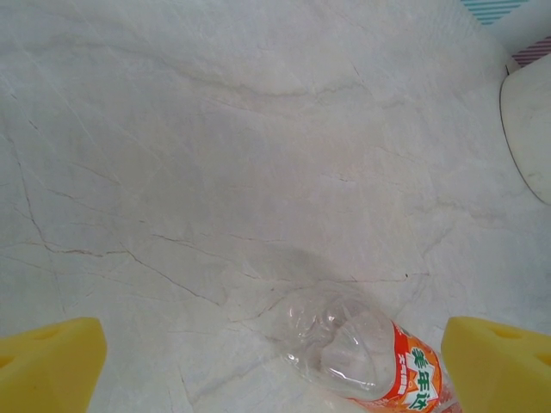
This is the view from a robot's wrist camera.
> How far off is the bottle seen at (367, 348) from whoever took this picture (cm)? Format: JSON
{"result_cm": 18.0}
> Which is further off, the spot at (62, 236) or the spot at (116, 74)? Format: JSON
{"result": "spot at (116, 74)"}
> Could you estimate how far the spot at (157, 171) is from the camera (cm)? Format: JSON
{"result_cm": 19.1}
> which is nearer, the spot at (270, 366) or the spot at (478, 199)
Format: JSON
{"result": "spot at (270, 366)"}
